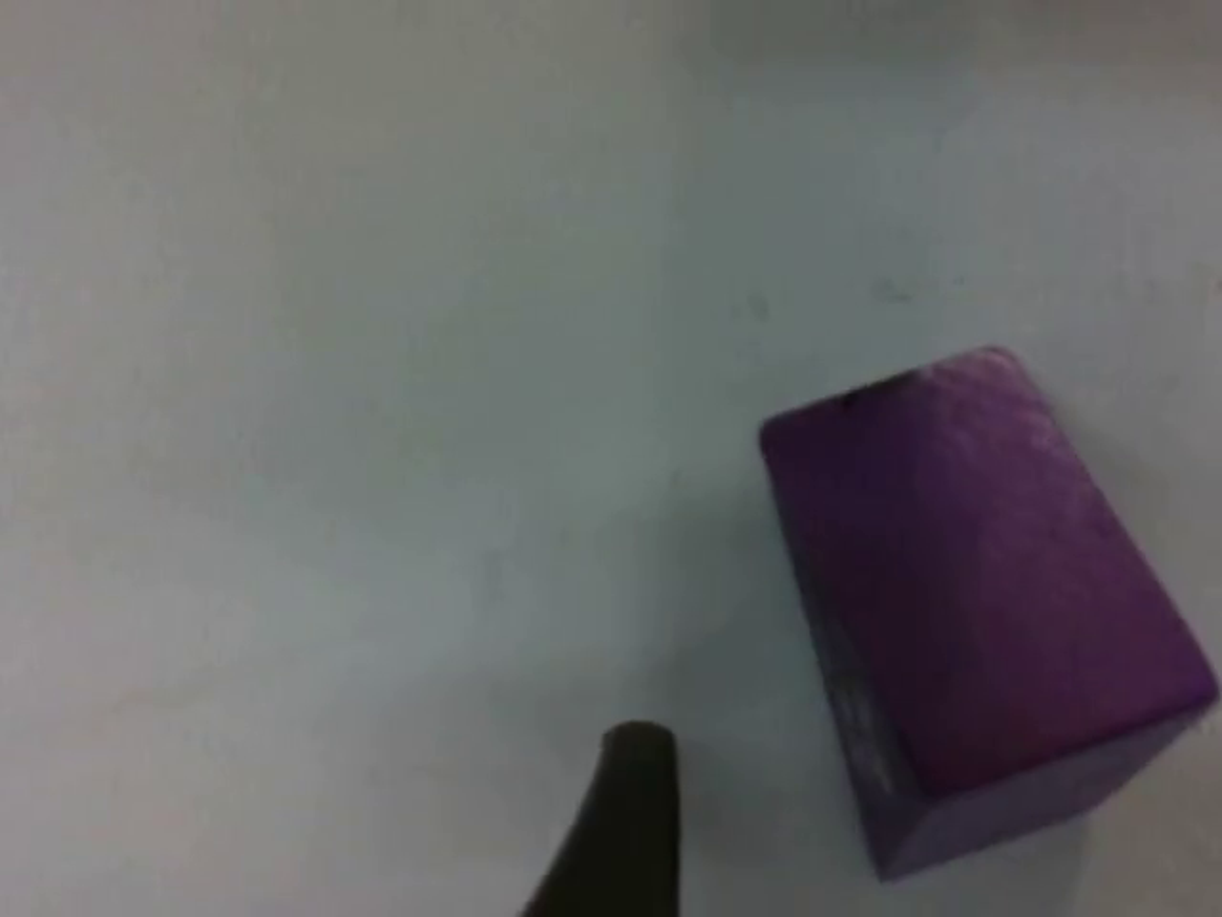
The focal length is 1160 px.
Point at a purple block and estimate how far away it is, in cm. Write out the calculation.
Location: (984, 593)
Edges: (816, 654), (1135, 546)
Size in pixels = sqrt((1135 - 816)^2 + (654 - 546)^2) = 337 px
True size ≈ 3.4 cm
Depth = focal length * true size / size in pixels = 1160 * 3.4 / 337 = 11.7 cm
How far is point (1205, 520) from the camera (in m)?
0.14
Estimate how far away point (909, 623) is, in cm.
11.0
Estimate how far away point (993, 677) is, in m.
0.11
